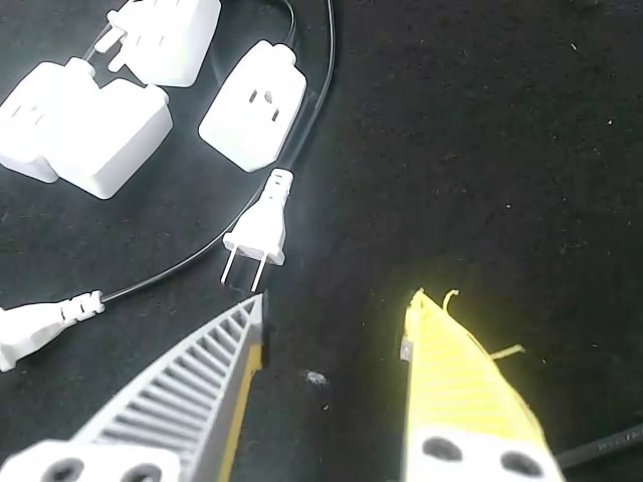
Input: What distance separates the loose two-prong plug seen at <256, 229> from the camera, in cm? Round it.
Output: 18 cm
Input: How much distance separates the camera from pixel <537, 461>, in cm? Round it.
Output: 7 cm
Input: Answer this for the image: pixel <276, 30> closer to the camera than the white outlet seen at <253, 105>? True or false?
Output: False
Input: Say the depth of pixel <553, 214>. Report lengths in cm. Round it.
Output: 19 cm
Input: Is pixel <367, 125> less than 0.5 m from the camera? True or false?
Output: True
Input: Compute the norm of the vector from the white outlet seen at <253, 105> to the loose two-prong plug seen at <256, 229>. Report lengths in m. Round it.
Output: 0.05 m
